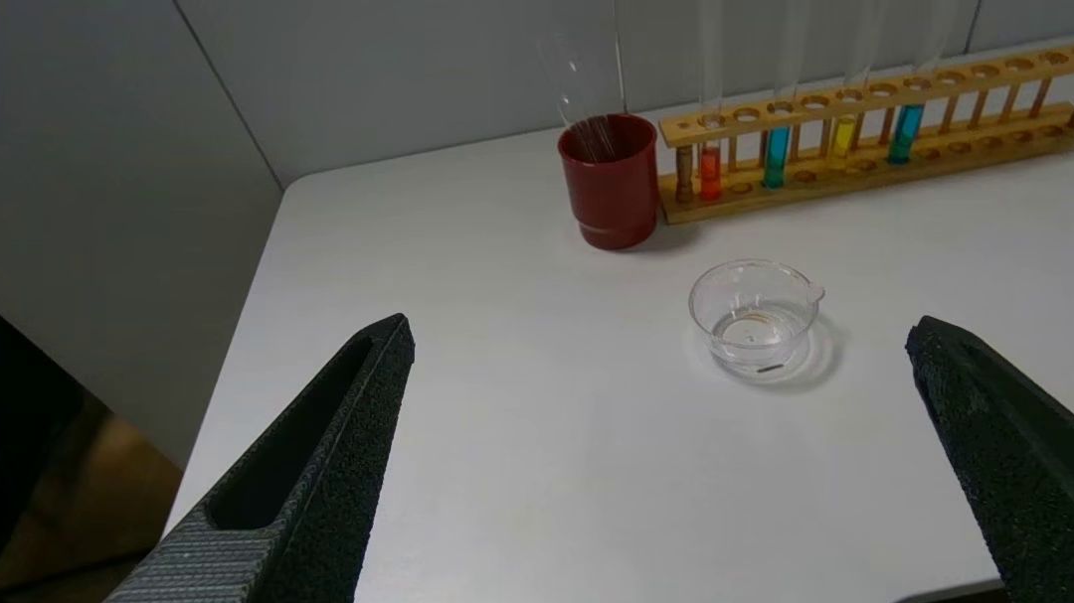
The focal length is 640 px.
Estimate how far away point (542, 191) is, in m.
0.620
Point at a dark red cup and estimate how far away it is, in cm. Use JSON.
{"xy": [613, 190], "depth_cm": 50.4}
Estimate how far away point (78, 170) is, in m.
0.703
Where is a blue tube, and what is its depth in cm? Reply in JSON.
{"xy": [777, 147], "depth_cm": 54.4}
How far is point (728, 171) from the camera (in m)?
0.591
